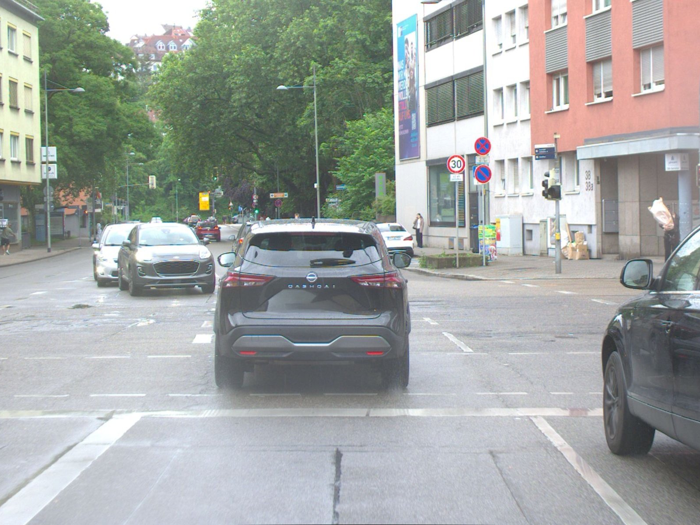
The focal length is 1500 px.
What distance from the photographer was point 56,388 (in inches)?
562

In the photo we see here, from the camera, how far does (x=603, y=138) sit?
155 feet

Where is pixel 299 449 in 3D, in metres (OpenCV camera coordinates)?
(-0.36, 1.31, 10.57)

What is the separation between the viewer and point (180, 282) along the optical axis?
31.6 meters

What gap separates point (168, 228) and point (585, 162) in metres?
21.2

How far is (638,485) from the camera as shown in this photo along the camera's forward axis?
9248 millimetres

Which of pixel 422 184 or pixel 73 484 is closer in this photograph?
pixel 73 484

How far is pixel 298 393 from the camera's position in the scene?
13.7 m

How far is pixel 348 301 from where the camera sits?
1294cm

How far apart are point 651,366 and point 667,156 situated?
1425 inches

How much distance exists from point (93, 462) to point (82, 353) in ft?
27.4

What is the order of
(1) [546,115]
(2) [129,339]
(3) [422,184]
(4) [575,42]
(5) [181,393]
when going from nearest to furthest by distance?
(5) [181,393]
(2) [129,339]
(4) [575,42]
(1) [546,115]
(3) [422,184]

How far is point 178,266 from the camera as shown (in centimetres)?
3137

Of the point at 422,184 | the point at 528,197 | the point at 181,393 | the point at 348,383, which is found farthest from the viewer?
the point at 422,184

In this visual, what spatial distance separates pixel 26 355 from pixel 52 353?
48 centimetres

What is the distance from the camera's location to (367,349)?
13.0 meters

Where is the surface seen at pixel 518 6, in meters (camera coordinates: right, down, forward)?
(6.37, -9.62, 56.72)

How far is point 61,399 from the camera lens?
1375 centimetres

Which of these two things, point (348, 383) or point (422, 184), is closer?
point (348, 383)

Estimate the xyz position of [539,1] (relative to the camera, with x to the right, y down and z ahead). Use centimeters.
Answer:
(687, -942, 5434)

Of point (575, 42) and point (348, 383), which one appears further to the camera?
point (575, 42)

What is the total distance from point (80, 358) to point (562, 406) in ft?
21.8

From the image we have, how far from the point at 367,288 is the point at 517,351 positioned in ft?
19.9
